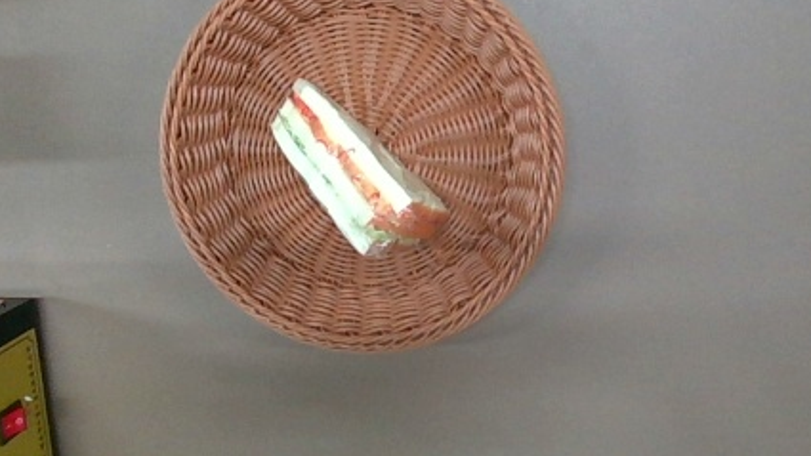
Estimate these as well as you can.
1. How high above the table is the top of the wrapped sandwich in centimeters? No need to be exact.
13 centimeters
